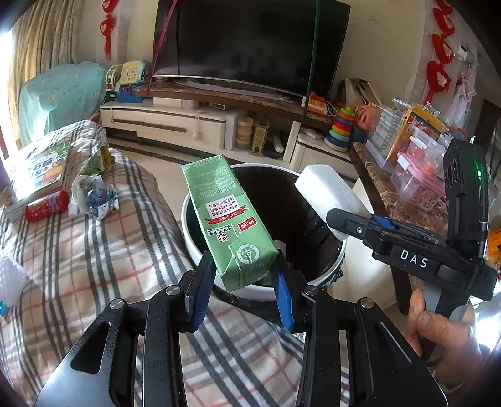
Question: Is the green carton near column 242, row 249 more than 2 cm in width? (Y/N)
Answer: Y

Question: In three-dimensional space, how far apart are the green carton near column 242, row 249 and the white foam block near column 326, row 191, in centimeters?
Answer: 11 cm

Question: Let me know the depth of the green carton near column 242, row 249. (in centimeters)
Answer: 10 cm

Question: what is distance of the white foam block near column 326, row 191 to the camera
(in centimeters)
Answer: 17 cm

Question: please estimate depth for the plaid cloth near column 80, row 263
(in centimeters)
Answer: 15 cm

